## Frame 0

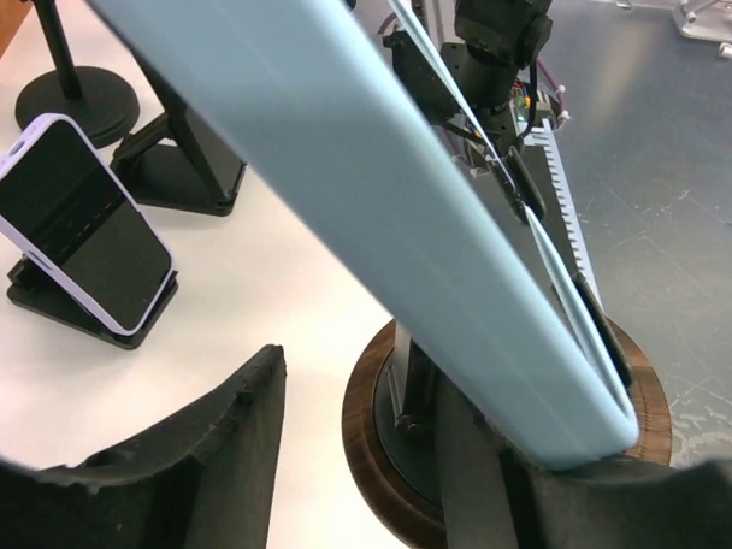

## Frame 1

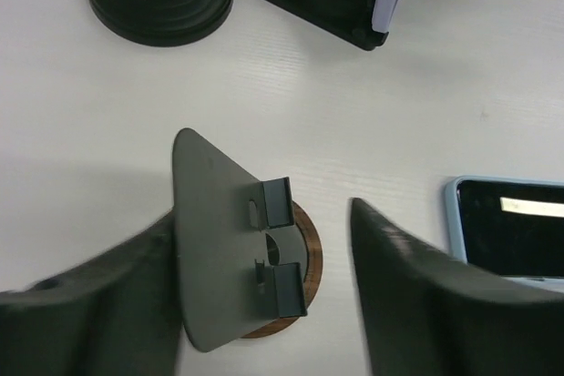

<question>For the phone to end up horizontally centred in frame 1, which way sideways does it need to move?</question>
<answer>Left</answer>
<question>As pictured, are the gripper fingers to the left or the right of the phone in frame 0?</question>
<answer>Right</answer>
